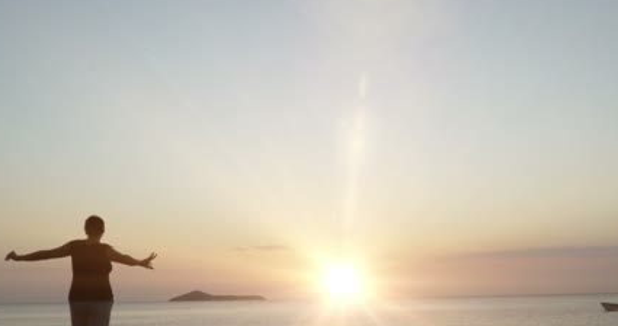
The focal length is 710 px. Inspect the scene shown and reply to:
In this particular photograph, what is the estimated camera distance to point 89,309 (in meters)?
8.47

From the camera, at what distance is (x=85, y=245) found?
28.2 feet

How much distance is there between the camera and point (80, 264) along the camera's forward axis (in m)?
8.51

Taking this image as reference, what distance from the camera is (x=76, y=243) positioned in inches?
338

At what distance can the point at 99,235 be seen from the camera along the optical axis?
8.67 m

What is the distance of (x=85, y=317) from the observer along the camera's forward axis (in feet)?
27.8
